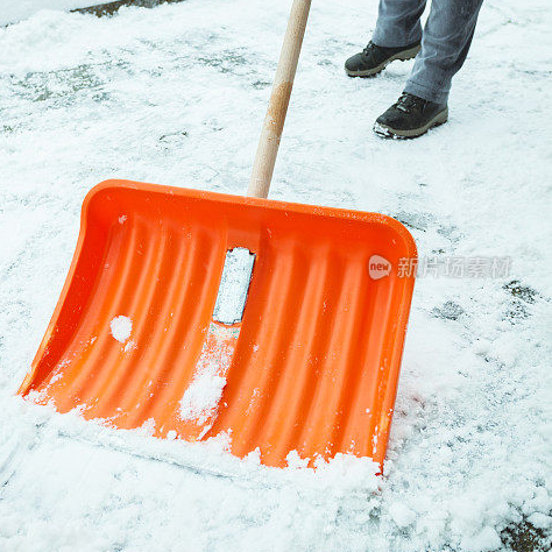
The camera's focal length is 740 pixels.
lens-to-wooden shovel handle distance (metres): 1.22
the boot sole seen at (384, 63) depth from viewpoint (metres): 1.97
